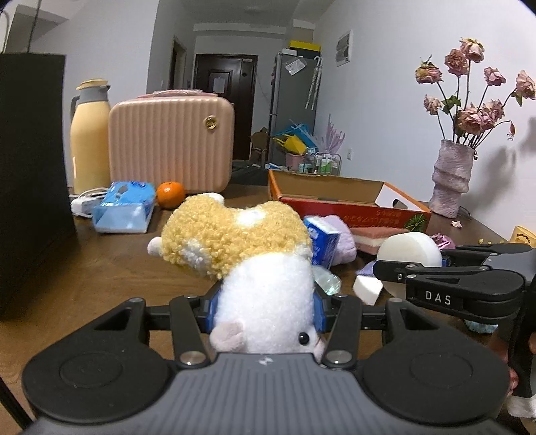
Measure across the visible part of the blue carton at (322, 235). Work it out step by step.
Actual span ≈ 6.7 cm
Edge pixels: (319, 217), (329, 267)
Apparent span = √((329 - 319)² + (267 - 217)²) = 51 px
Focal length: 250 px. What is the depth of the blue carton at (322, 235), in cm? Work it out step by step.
Depth = focal length · actual span / apparent span = 250 · 6.7 / 51 = 32.8 cm
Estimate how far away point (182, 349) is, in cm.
6.3
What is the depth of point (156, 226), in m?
0.425
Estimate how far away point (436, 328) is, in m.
0.067
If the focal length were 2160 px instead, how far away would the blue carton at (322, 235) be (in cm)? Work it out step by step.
Depth = focal length · actual span / apparent span = 2160 · 6.7 / 51 = 283.8 cm
